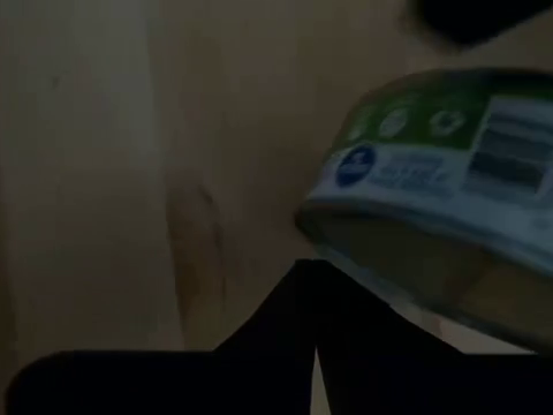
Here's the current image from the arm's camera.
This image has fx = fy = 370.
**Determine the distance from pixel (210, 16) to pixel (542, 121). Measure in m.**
Around 0.097 m

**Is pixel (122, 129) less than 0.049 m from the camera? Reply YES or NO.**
NO

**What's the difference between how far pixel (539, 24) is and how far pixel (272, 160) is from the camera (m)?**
Around 0.039 m

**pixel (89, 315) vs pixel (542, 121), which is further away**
Pixel (89, 315)

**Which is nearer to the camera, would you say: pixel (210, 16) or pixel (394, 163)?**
Pixel (394, 163)

